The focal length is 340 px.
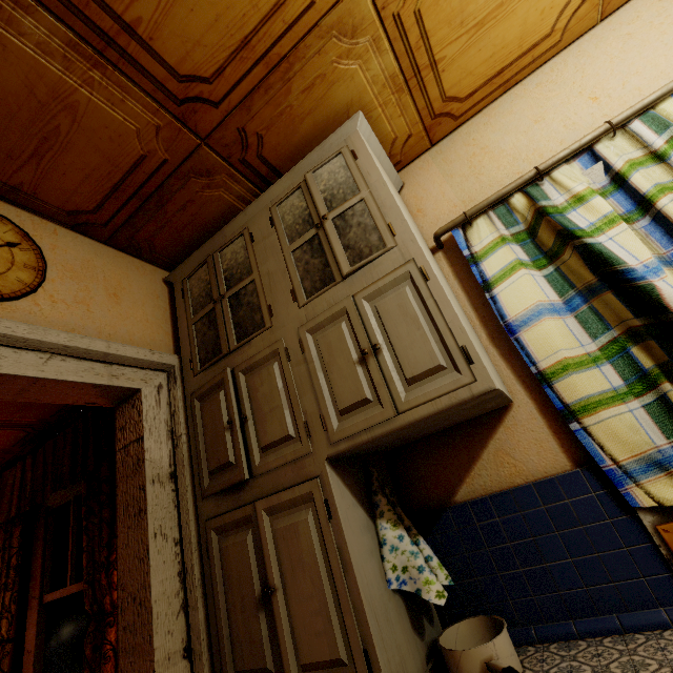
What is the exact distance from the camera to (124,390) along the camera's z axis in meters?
1.52

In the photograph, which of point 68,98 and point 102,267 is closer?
point 68,98

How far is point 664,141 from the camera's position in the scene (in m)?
1.23

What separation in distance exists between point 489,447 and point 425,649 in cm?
72

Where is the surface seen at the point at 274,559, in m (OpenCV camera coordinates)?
(-0.21, 0.77, 1.17)

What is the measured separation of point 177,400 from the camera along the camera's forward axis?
1.64 metres

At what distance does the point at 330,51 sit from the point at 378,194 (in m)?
0.59

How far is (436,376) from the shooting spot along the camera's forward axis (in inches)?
41.5

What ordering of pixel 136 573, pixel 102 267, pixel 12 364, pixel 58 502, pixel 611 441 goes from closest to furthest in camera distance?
1. pixel 611 441
2. pixel 12 364
3. pixel 136 573
4. pixel 102 267
5. pixel 58 502

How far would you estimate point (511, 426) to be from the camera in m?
1.34

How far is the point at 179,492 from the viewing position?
146 cm

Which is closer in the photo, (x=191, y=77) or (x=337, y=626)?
(x=337, y=626)

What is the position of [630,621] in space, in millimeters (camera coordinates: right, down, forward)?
(884, 858, 1012)

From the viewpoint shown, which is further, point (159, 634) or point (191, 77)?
point (191, 77)

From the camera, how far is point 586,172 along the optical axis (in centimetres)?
138

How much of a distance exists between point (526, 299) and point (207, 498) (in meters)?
1.54

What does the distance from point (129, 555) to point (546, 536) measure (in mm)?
1560

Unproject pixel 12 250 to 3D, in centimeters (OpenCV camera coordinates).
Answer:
(-132, -35, 137)

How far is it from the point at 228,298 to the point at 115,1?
3.47 feet

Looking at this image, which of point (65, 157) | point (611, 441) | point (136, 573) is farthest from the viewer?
point (65, 157)

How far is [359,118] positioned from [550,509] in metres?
1.72

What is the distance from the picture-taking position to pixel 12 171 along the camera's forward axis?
136 cm

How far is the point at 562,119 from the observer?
4.99 feet
